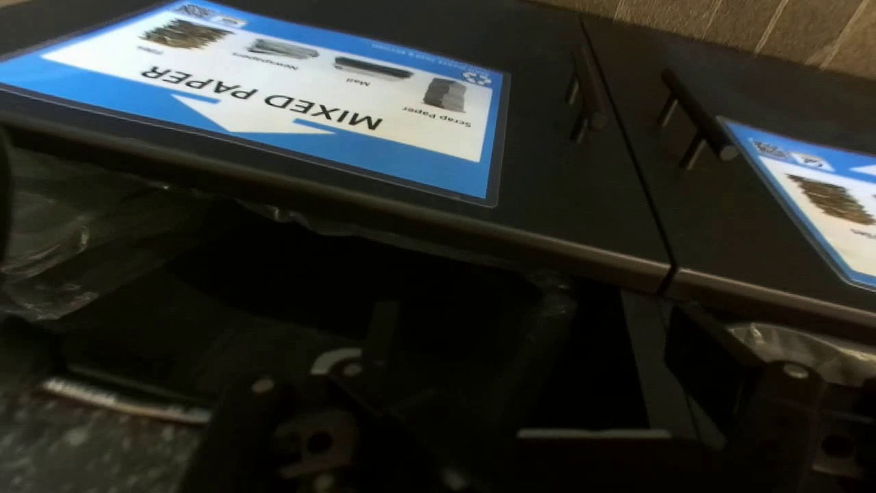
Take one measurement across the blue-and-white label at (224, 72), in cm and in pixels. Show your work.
Real size ≈ 28.1 cm
Edges: (75, 37), (496, 137)
Size in pixels = √((496 − 75)² + (137 − 37)²) = 433 px
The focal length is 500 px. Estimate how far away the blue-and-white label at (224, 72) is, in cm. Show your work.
Distance = focal length × real size / size in pixels = 500 × 28.1 / 433 = 32.4 cm
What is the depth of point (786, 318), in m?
0.25
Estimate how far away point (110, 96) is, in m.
0.27
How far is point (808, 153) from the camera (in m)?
0.42
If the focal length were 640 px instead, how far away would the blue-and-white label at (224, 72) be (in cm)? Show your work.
Distance = focal length × real size / size in pixels = 640 × 28.1 / 433 = 41.5 cm
